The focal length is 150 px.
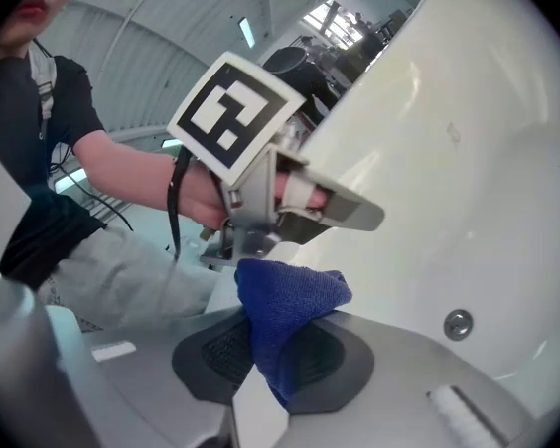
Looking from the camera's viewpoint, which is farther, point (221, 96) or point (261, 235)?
point (261, 235)

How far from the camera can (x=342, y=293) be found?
0.08 meters

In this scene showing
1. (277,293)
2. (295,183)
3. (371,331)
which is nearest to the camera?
(371,331)

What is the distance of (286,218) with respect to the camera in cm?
16.3

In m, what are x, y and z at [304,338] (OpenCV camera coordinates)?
(0.014, 0.065, 0.072)

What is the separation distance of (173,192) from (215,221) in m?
0.05

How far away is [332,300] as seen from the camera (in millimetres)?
80

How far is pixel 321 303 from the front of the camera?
76mm

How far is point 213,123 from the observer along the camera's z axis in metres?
0.07

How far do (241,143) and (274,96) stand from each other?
0.105 feet

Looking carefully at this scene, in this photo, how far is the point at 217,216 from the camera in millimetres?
137

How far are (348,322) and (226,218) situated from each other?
0.12 meters

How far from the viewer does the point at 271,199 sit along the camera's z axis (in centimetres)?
10.1

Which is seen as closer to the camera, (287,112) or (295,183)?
(287,112)

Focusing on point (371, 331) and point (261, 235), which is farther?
point (261, 235)

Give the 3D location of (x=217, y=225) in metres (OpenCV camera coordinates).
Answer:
(-0.061, 0.002, 0.140)

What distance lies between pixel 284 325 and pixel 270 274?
0.098 ft

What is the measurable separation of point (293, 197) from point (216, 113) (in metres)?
0.08

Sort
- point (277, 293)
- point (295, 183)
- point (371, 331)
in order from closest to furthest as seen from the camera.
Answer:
point (371, 331), point (277, 293), point (295, 183)

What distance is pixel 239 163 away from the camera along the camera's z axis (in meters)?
0.08

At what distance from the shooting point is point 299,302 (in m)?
0.07

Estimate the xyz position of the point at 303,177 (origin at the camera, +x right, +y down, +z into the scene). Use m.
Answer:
(0.018, -0.036, 0.112)

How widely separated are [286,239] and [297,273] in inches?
3.99
